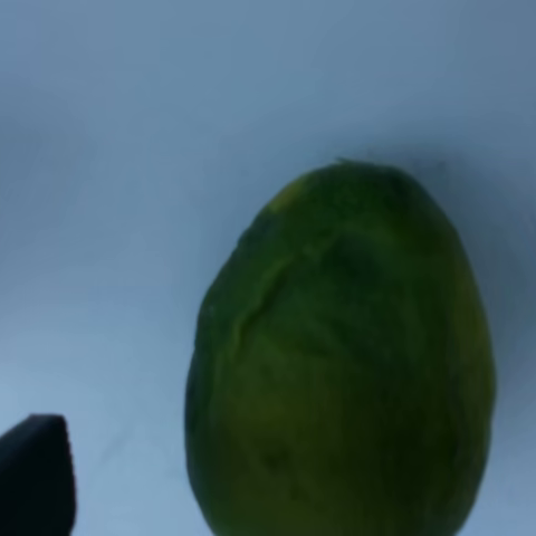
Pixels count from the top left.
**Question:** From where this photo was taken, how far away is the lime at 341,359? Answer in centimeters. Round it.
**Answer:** 12 cm

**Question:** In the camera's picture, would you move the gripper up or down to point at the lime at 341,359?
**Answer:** up

